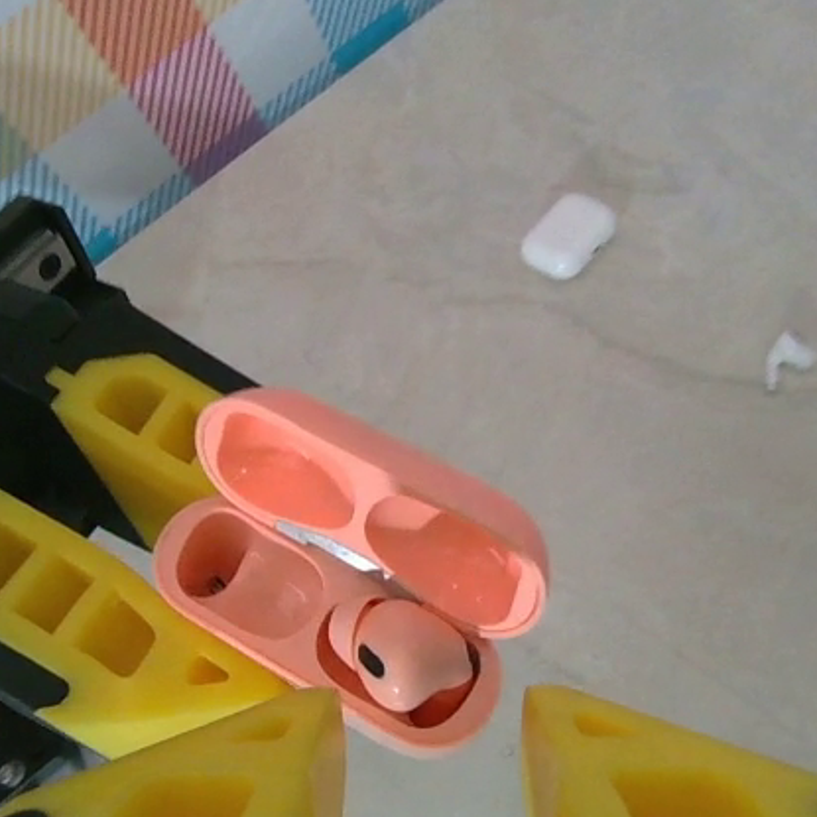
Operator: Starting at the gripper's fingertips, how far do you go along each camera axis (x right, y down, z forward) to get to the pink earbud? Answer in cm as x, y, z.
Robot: (-0.3, -0.5, 1.5)
